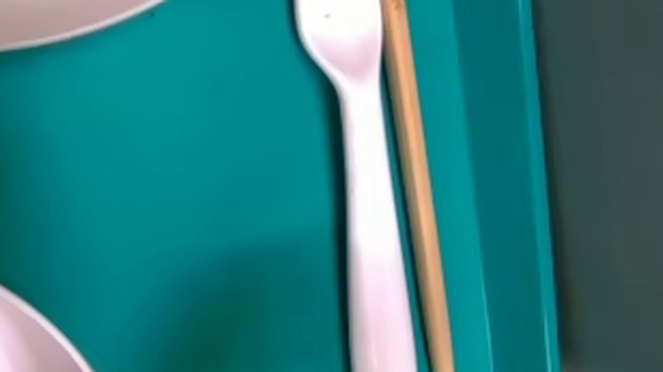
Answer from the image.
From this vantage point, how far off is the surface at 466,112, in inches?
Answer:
Approximately 8.9 in
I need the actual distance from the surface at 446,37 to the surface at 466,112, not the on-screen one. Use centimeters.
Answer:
Approximately 2.4 cm
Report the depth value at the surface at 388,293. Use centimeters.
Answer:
Approximately 21.3 cm
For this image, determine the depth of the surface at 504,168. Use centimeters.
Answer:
Approximately 22.7 cm
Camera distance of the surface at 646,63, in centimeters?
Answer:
Approximately 19.4 cm
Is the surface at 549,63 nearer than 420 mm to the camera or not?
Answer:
Yes
